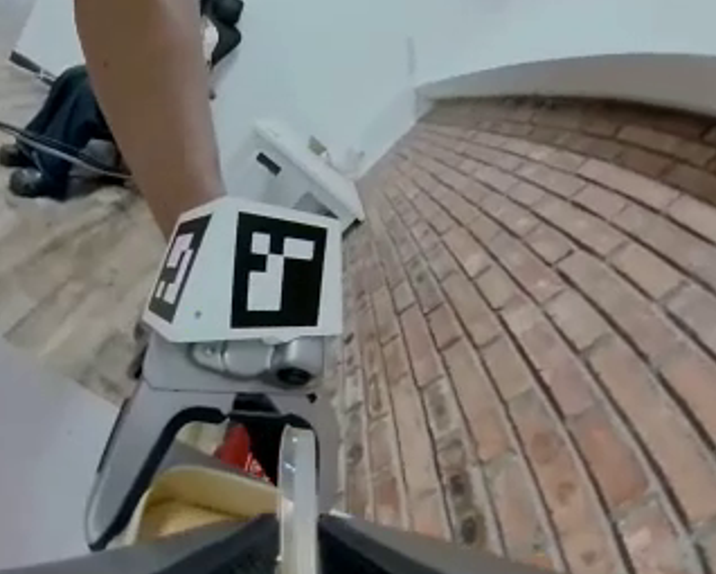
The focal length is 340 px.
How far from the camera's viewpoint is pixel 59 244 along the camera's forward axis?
3.597ft

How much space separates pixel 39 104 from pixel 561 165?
2.611 m

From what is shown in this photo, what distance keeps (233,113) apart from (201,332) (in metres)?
2.252

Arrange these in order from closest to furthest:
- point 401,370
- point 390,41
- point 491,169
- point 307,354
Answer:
point 307,354 → point 401,370 → point 491,169 → point 390,41

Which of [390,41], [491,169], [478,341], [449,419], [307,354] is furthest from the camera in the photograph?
[390,41]

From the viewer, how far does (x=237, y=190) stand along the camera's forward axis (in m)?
1.810

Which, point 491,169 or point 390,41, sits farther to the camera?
point 390,41

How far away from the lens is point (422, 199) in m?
1.185

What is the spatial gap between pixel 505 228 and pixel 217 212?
0.700 m

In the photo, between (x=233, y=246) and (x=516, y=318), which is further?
(x=516, y=318)

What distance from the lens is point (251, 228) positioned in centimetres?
14.7

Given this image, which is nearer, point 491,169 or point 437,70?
point 491,169

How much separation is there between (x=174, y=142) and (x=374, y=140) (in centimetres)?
210.0

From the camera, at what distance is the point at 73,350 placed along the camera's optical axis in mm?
883

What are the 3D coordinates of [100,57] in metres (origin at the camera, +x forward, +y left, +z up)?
(0.164, 0.151, 0.154)

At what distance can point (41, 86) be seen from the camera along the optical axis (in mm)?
1622

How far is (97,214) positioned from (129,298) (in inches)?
20.87

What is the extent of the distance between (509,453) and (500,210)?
1.858ft

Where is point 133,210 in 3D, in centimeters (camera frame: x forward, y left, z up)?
(157.7, 115.3, 44.8)

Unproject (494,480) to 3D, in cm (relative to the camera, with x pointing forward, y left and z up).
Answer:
(37.3, -17.7, -23.0)

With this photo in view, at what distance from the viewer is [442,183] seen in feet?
3.737

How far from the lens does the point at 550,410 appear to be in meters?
0.391

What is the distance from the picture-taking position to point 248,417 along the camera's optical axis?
0.618ft
